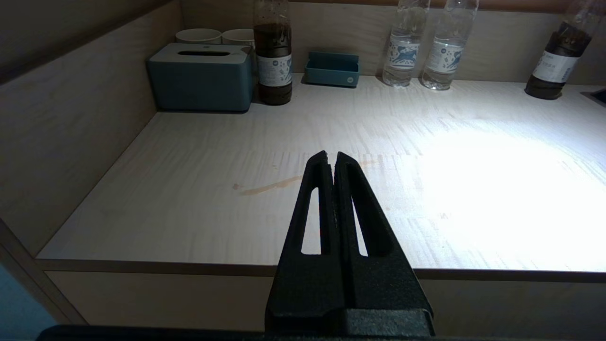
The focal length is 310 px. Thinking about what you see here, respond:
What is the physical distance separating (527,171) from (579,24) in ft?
1.182

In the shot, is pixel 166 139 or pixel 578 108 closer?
pixel 166 139

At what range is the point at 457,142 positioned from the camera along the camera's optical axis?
507mm

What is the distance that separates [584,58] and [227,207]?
85.3cm

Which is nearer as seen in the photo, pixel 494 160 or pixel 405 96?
pixel 494 160

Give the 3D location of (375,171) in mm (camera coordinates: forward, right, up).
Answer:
(438, 101, 5)

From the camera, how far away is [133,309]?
36.6 centimetres

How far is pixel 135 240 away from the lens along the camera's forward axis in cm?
33.1

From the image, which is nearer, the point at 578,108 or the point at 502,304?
the point at 502,304

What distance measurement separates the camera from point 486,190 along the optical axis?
0.413m

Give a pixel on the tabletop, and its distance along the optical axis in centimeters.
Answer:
[189,157], 44.7 centimeters

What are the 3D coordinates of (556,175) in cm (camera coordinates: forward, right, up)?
(44.6, 36.9, -0.2)

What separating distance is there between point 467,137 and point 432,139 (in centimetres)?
6.5

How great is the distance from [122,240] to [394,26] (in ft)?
1.982

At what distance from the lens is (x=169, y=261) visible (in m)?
0.312

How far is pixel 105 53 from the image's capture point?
0.397m

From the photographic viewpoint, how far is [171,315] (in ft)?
1.228

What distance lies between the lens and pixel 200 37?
615 mm
